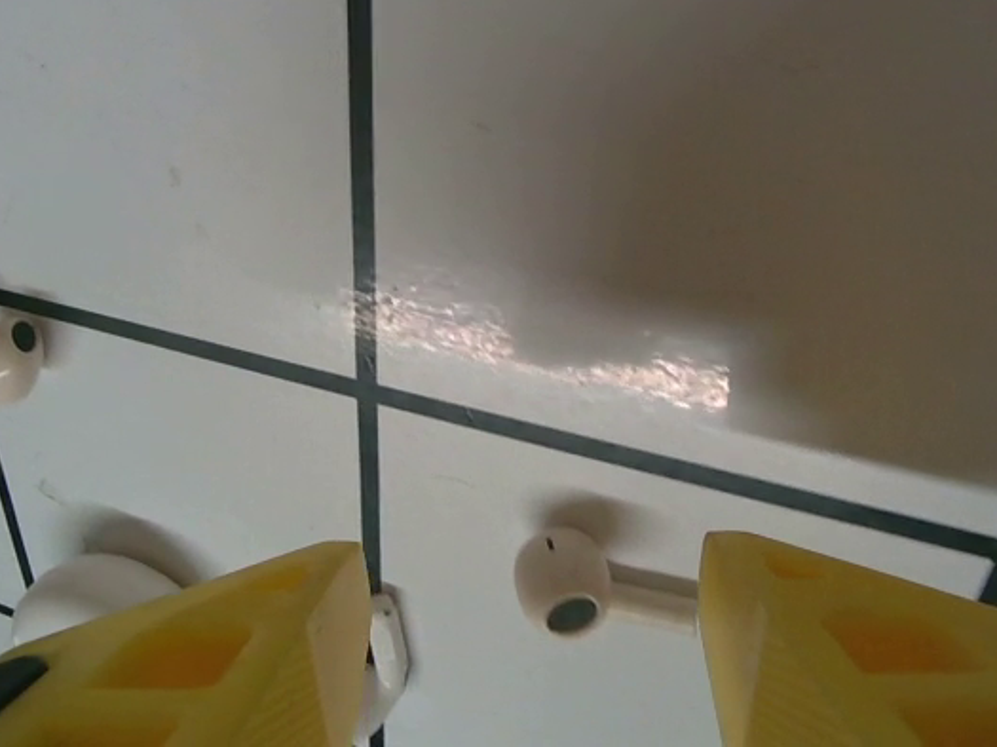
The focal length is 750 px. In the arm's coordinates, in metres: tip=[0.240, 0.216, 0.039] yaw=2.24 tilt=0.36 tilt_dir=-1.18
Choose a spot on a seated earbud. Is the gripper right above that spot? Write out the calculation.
Seated earbud: pixel (566, 590)
Where the gripper would land: (590, 453)
Error right in the picture ≈ -0.002 m
Error up in the picture ≈ -0.020 m
Picture right, in the arm's axes = (cos(yaw), sin(yaw)) = (cos(2.24), sin(2.24)) = (-0.620, 0.784)
Picture up, in the arm's axes = (-sin(yaw), cos(yaw)) = (-0.784, -0.620)
Move = error right × picture right + error up × picture up = -0.002 × (-0.620, 0.784) + (-0.020) × (-0.784, -0.620) = (0.017, 0.011) m
Goal = tip + move = (0.240, 0.216) + (0.017, 0.011) = (0.257, 0.227) m
Length of the move = √(0.017² + 0.011²) = 0.02025 m
Lined up (within 0.02 m)? 0.02025 ≥ 0.02, so no
